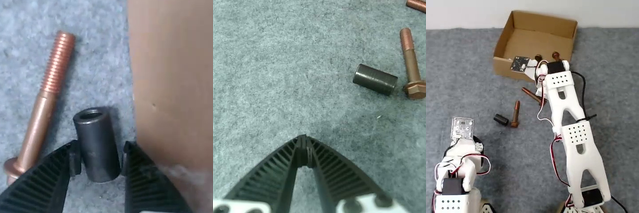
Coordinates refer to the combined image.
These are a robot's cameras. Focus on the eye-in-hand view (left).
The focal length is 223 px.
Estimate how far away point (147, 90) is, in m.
0.090
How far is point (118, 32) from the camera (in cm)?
9.8
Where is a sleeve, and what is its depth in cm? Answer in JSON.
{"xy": [94, 134], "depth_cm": 9.7}
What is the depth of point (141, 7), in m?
0.081
